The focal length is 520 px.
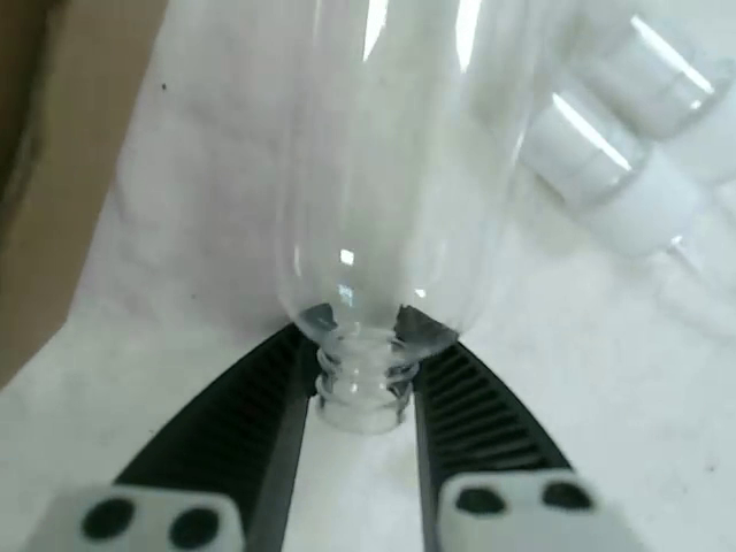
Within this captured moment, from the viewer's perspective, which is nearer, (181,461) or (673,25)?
(181,461)

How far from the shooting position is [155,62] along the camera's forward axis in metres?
0.123

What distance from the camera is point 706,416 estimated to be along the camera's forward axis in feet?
0.512

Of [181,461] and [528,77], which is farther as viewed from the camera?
[528,77]

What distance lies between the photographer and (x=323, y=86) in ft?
0.404

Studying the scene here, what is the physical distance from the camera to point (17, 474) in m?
0.140

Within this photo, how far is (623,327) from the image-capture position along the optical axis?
0.475 feet

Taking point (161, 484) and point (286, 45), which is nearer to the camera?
point (161, 484)

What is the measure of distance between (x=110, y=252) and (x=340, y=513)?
0.320ft

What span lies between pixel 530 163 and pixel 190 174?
0.276 feet

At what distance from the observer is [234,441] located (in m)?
0.092

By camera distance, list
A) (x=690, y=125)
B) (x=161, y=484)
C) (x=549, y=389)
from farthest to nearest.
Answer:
1. (x=549, y=389)
2. (x=690, y=125)
3. (x=161, y=484)

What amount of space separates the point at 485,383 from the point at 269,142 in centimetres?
7.7

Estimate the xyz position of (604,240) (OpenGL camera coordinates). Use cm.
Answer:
(5.7, 0.9, -13.1)

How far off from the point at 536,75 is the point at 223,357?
0.354ft

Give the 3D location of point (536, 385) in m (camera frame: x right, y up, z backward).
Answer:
(0.045, -0.031, -0.147)

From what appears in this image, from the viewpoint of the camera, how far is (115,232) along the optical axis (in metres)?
0.131

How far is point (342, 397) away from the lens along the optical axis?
4.69 inches

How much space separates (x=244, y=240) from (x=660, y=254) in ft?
0.362

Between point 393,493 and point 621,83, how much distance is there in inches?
4.92

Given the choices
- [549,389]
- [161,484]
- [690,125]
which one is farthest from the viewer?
[549,389]

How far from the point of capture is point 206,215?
0.131 m

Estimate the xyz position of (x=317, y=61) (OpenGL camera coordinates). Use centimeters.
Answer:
(-1.4, 5.1, -12.3)
